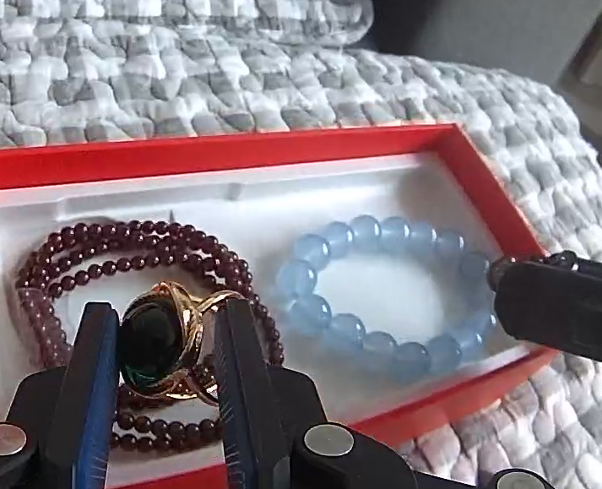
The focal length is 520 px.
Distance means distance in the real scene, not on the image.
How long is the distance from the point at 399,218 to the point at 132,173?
8.8 cm

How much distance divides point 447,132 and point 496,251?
4.8 cm

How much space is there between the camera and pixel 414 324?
194 millimetres

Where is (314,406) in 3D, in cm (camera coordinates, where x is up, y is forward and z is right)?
(-2.5, 9.5, 0.3)

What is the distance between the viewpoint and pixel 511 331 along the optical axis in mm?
155

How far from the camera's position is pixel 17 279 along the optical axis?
147 millimetres

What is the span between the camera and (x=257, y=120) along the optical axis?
10.96 inches

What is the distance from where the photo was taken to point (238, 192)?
7.55 inches

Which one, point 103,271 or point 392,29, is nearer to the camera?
point 103,271

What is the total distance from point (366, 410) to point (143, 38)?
0.217 m

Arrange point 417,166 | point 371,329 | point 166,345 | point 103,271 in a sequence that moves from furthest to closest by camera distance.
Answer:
point 417,166
point 371,329
point 103,271
point 166,345

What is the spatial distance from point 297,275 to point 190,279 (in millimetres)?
31

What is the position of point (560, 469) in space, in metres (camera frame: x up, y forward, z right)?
(-0.092, 0.223, 0.106)

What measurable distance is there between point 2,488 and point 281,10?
14.10 inches

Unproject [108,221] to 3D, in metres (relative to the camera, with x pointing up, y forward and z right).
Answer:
(0.006, 0.169, -0.054)

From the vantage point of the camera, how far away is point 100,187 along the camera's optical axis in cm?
16.9

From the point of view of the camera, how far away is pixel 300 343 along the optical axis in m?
0.173

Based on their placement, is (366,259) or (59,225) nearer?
(59,225)

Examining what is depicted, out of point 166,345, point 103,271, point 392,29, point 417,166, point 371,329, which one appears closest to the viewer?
point 166,345

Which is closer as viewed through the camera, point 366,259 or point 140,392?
point 140,392

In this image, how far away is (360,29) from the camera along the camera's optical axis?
408 mm

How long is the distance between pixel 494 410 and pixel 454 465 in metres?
0.032

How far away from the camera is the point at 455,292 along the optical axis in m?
0.205
